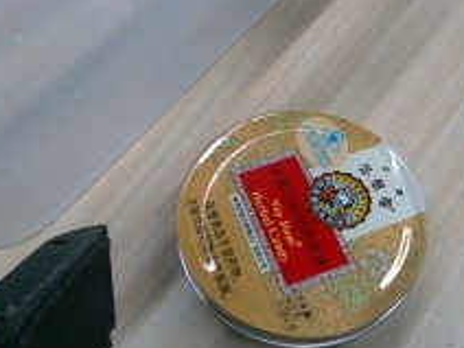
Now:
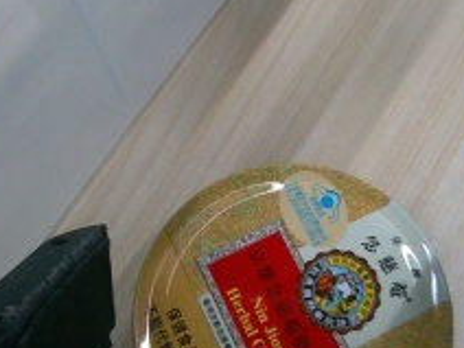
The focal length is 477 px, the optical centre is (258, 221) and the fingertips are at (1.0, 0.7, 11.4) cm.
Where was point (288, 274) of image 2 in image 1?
[300, 185]
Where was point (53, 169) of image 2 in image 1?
[118, 121]
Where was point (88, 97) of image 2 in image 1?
[152, 72]
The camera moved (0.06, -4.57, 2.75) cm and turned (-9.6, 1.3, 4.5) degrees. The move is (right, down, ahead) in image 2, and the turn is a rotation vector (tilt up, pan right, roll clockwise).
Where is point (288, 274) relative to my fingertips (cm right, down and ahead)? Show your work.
In image 1: (300, 185)
Lens distortion: small
With the camera's turn undone = (300, 185) rotated by (9.6, -1.3, -4.5) degrees = (284, 100)
Disparity in y = 100 - 274 = -174 px
Pixels from centre = 100 - 221 = -121 px
Depth = (focal length * move down - pixels from centre * move ahead) / disparity = (477 * (-4.57) - (-121) * 2.75) / (-174) = (-2179.89 - (-332.75)) / (-174) = -1847.14 / (-174) = 10.6 cm
Right of the camera = (x - centre x) * depth / focal length = (288 - 258) * 10.6 / 477 = 0.7 cm
Down from the camera = (y - centre y) * depth / focal length = (274 - 221) * 10.6 / 477 = 1.2 cm
From the fingertips = (right, down, depth) - fingertips = (0.7, 1.2, 10.6) - (1.0, 0.7, 11.4) = (-0.3, 0.5, -0.8) cm
If I closed now, would that point be between the fingertips? yes
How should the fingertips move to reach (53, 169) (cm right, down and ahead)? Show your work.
In image 1: (118, 121)
Lens distortion: small
With the camera's turn undone = (118, 121) rotated by (9.6, -1.3, -4.5) degrees = (88, 45)
Disparity in y = 45 - 169 = -124 px
Pixels from centre = 45 - 221 = -176 px
Depth = (focal length * move down - pixels from centre * move ahead) / disparity = (477 * (-4.57) - (-176) * 2.75) / (-124) = (-2179.89 - (-484)) / (-124) = -1695.89 / (-124) = 13.7 cm
Right of the camera = (x - centre x) * depth / focal length = (53 - 258) * 13.7 / 477 = -5.9 cm
Down from the camera = (y - centre y) * depth / focal length = (169 - 221) * 13.7 / 477 = -1.5 cm
From the fingertips = (right, down, depth) - fingertips = (-5.9, -1.5, 13.7) - (1.0, 0.7, 11.4) = (-6.9, -2.2, 2.3) cm
If I closed now, would that point be between the fingertips? no
